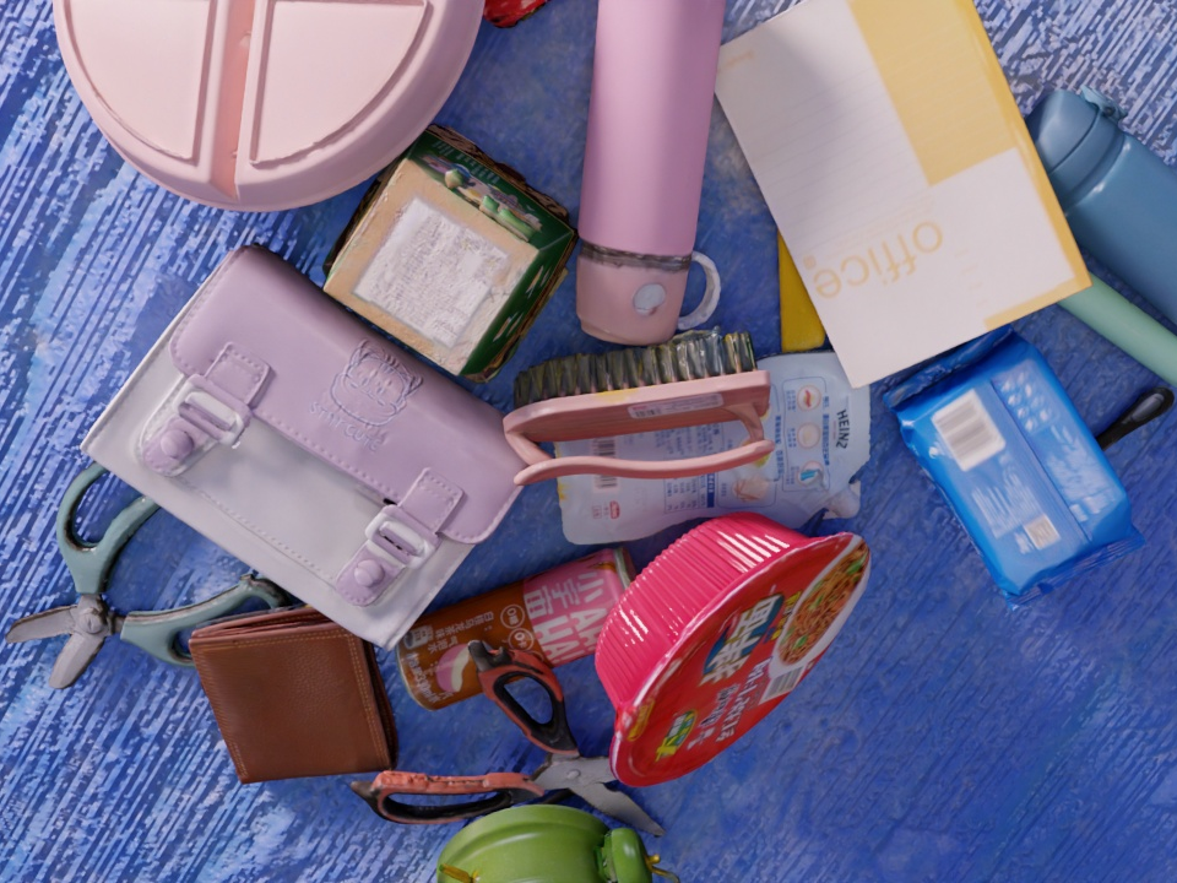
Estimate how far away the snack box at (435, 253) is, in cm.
59.6
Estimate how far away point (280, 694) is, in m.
0.67
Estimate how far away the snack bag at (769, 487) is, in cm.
67.2
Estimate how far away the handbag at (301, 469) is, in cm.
62.7
